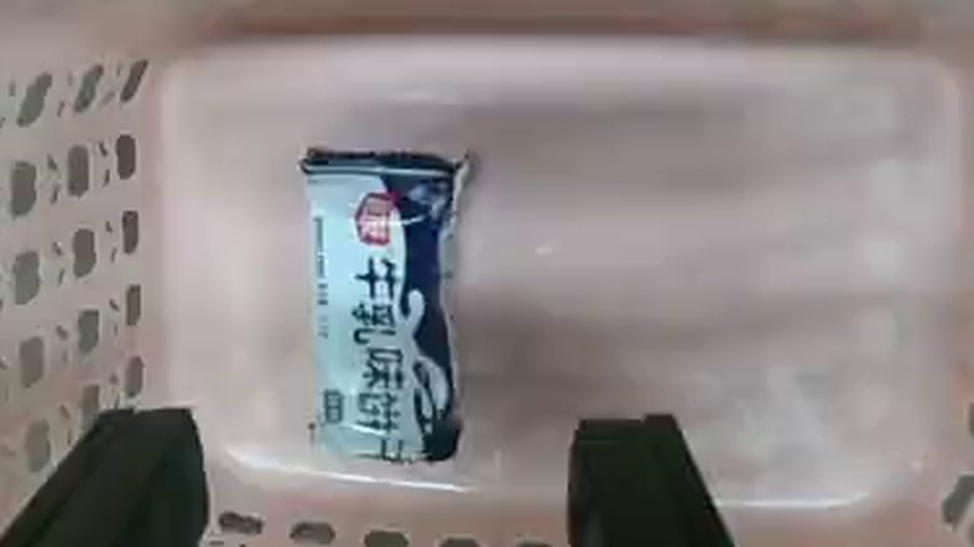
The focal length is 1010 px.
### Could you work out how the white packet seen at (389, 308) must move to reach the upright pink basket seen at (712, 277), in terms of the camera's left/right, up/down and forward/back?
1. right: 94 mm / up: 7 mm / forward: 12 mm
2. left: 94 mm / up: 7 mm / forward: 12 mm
1

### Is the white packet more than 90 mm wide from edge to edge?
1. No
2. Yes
1

